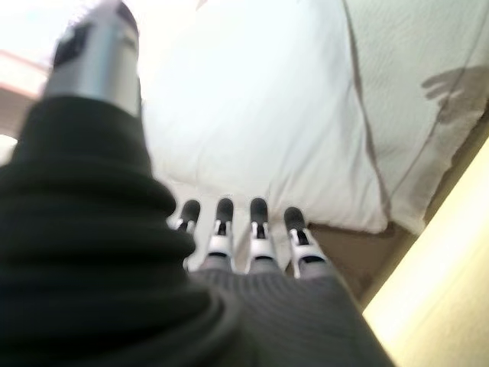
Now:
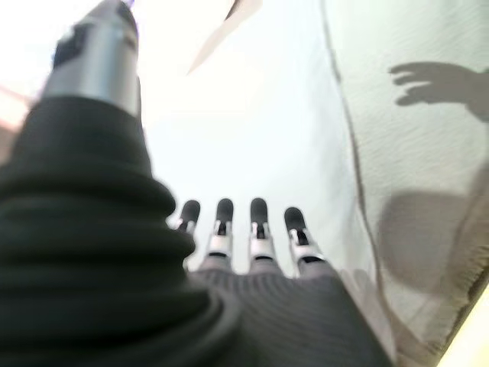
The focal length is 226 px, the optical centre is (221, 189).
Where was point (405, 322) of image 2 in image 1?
[392, 187]
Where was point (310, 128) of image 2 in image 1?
[313, 24]
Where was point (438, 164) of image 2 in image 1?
[429, 45]
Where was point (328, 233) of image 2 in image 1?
[326, 114]
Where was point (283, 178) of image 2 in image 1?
[288, 75]
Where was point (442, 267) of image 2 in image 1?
[428, 139]
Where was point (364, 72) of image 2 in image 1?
out of view
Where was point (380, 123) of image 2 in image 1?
[377, 12]
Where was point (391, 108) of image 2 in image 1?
out of view
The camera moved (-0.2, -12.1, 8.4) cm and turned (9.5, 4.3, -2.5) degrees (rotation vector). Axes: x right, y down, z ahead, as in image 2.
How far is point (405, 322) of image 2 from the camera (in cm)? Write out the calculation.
Match in image 1: (392, 187)
Lens distortion: small
With the camera's turn undone = (392, 187) rotated by (-9.5, -4.3, 2.5) degrees = (368, 231)
Parallax in y = 231 - 322 = -91 px
Pixels from centre = 231 - 189 = 42 px
Depth = (focal length * move down - pixels from centre * move ahead) / parallax = (226 * (-12.1) - 42 * 8.4) / (-91) = (-2734.6 - 352.8) / (-91) = -3087.4 / (-91) = 33.9 cm
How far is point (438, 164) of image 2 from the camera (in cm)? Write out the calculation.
Match in image 1: (429, 45)
Lens distortion: too large to triangulate
Estimated depth: about 32.6 cm
